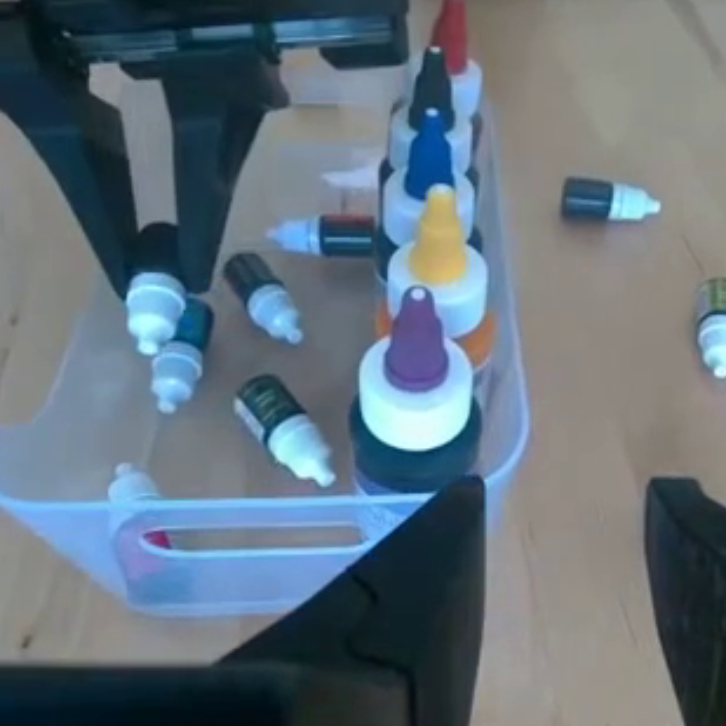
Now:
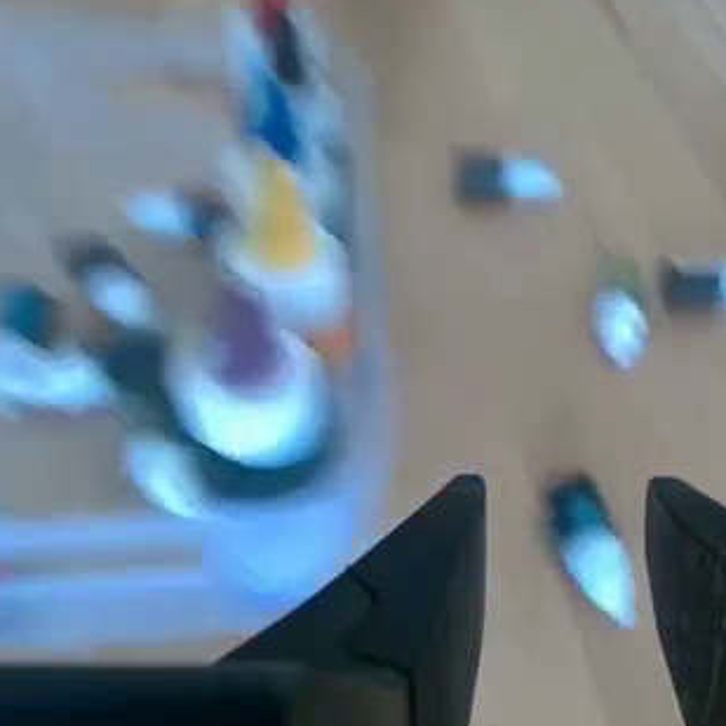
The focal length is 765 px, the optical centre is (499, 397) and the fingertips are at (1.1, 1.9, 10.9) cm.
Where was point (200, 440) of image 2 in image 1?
[373, 433]
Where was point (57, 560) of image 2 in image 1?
[235, 530]
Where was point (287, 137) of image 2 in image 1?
[443, 160]
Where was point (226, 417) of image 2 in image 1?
[393, 412]
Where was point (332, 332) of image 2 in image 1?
[480, 340]
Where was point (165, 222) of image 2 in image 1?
[301, 240]
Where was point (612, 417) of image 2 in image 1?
[712, 427]
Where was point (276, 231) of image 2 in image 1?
[433, 247]
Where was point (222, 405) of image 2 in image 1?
[389, 401]
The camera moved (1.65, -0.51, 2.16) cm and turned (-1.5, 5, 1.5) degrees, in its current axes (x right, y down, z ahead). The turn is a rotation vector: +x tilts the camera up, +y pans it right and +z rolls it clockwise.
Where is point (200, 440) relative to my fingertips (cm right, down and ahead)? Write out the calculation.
Same point in image 1: (373, 433)
Lens distortion: small
With the camera's turn undone = (373, 433) rotated by (1.5, -5, -1.5) degrees = (304, 418)
Disparity in x = 304 − 200 = 104 px
Pixels from centre = 304 − 499 = -195 px
Depth = (focal length × move right − pixels from centre × move ahead) / disparity = (765 × 1.65 − (-195) × 2.16) / 104 = (1262.25 − (-421.2)) / 104 = 1683.45 / 104 = 16.2 cm
Right of the camera = (x − centre x) × depth / focal length = (200 − 499) × 16.2 / 765 = -6.3 cm
Down from the camera = (y − centre y) × depth / focal length = (440 − 397) × 16.2 / 765 = 0.9 cm
From the fingertips = (right, down, depth) − fingertips = (-6.3, 0.9, 16.2) − (1.1, 1.9, 10.9) = (-7.4, -1.0, 5.3) cm
Is that point where the fingertips would close? no
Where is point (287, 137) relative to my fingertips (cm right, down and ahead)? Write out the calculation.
Same point in image 1: (443, 160)
Lens distortion: small
With the camera's turn undone = (443, 160) rotated by (1.5, -5, -1.5) degrees = (368, 138)
Disparity in x = 368 − 287 = 81 px
Pixels from centre = 368 − 499 = -131 px
Depth = (focal length × move right − pixels from centre × move ahead) / disparity = (765 × 1.65 − (-131) × 2.16) / 81 = (1262.25 − (-282.96)) / 81 = 1545.21 / 81 = 19.1 cm
Right of the camera = (x − centre x) × depth / focal length = (287 − 499) × 19.1 / 765 = -5.3 cm
Down from the camera = (y − centre y) × depth / focal length = (137 − 397) × 19.1 / 765 = -6.5 cm
From the fingertips = (right, down, depth) − fingertips = (-5.3, -6.5, 19.1) − (1.1, 1.9, 10.9) = (-6.4, -8.4, 8.2) cm
Is that point where the fingertips would close? no
